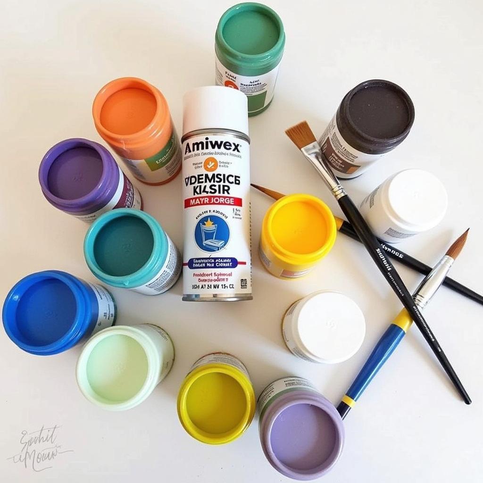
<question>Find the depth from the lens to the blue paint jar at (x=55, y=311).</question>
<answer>33.4 cm</answer>
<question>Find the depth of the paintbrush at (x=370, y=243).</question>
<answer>35.7 cm</answer>
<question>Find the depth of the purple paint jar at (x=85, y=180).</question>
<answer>33.8 cm</answer>
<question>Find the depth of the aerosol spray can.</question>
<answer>33.6 cm</answer>
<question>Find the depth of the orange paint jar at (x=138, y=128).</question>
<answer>33.9 cm</answer>
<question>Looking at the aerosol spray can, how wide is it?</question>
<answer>4.0 cm</answer>
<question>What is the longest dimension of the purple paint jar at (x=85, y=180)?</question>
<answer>6.9 cm</answer>
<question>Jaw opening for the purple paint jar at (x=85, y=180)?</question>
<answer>4.6 cm</answer>
